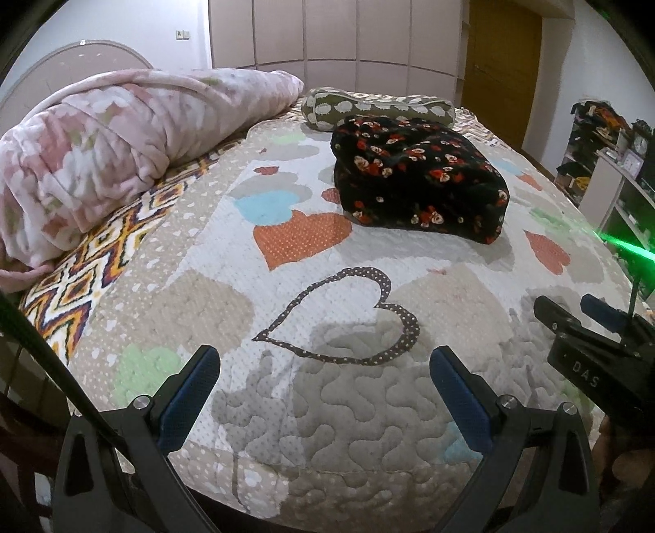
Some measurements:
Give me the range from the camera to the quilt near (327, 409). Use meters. I'd estimate 0.148 meters.
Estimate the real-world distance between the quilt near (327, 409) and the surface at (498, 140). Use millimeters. About 1062 millimeters apart.
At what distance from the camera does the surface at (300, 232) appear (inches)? Its depth is about 11.1 inches.
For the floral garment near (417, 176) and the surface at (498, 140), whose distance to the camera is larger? My answer is the surface at (498, 140).
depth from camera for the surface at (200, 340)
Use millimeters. It's about 181 millimeters away.
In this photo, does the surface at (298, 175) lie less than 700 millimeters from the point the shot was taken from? yes
